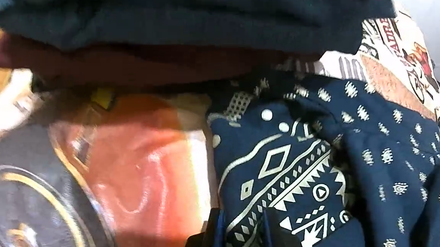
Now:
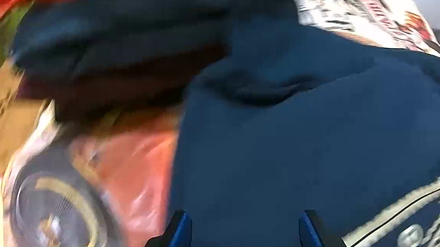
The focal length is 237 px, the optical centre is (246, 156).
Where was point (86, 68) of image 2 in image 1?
[98, 38]
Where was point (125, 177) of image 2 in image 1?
[120, 182]
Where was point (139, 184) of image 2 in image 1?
[138, 193]
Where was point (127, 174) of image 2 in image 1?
[123, 178]
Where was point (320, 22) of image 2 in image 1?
hidden
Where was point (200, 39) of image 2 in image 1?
[258, 39]
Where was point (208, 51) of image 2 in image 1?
[259, 54]
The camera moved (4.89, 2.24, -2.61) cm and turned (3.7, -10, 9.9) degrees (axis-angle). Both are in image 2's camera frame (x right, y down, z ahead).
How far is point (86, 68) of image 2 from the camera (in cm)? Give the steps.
Match in image 1: (98, 38)
Lens distortion: too large to triangulate
Depth by eye ≈ 13.2 cm
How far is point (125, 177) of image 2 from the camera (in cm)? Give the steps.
Match in image 1: (120, 182)
Lens distortion: too large to triangulate
Depth by eye ≈ 18.5 cm
